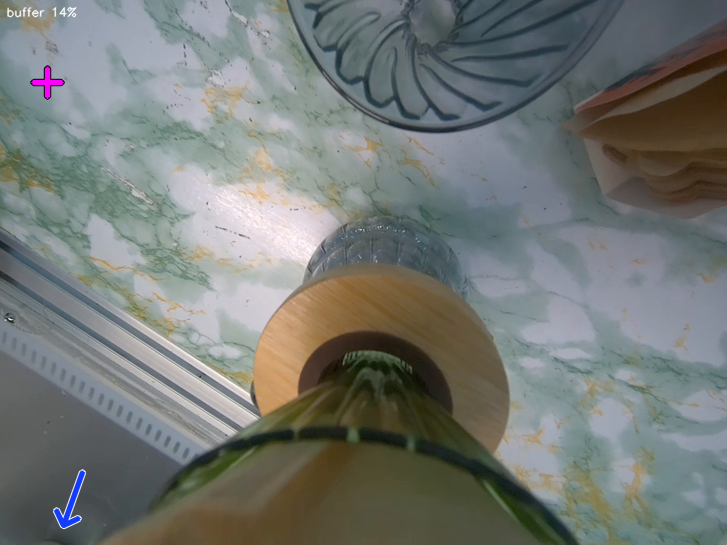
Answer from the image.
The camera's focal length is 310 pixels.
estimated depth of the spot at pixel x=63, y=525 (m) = 0.39
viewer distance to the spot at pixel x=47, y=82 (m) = 0.21
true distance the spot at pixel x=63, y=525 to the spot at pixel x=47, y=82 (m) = 0.49
